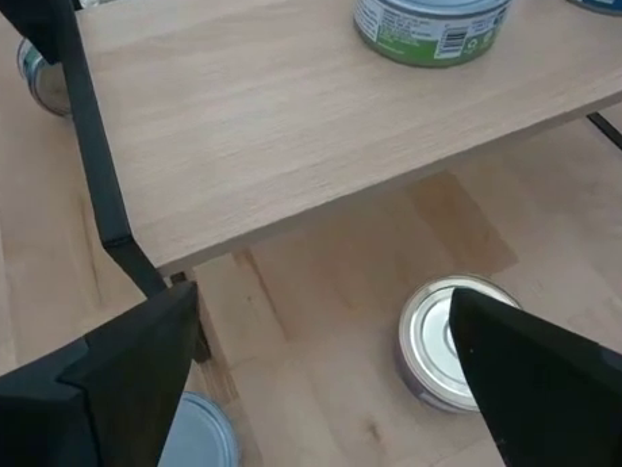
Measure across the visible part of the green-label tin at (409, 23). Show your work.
Actual size ≈ 7.4 cm
Opposite edges: (356, 23), (500, 23)
Apparent size = 500 − 356 = 144 px
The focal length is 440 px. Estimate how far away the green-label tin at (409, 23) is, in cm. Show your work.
Distance from the camera = focal length × actual size / apparent size = 440 × 7.4 / 144 = 22.6 cm
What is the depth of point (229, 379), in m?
0.304
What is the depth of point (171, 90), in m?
0.235
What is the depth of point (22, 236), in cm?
36.7
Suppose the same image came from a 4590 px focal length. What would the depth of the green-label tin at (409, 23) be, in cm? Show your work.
Distance from the camera = focal length × actual size / apparent size = 4590 × 7.4 / 144 = 235.9 cm
